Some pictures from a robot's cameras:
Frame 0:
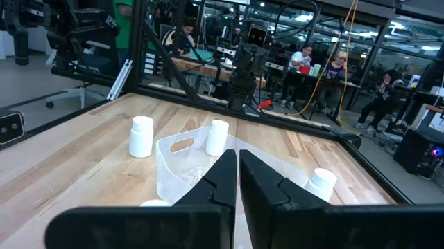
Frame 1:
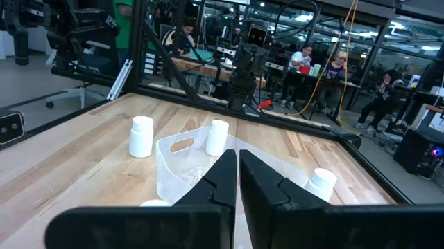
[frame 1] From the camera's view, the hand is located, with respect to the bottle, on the right.
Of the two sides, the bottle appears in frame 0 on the left.
